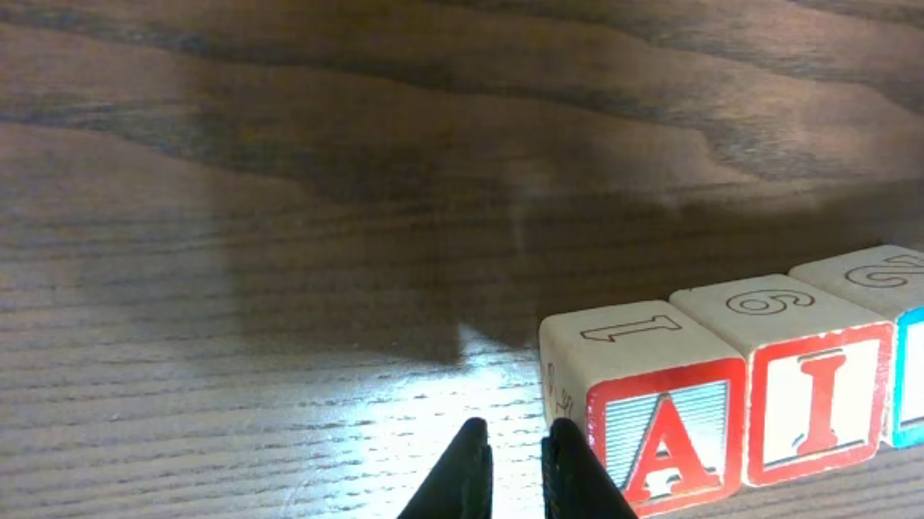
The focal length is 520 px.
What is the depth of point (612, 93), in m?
0.101
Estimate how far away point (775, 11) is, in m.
0.104
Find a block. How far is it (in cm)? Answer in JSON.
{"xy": [813, 341], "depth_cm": 8.9}
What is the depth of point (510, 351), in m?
0.111
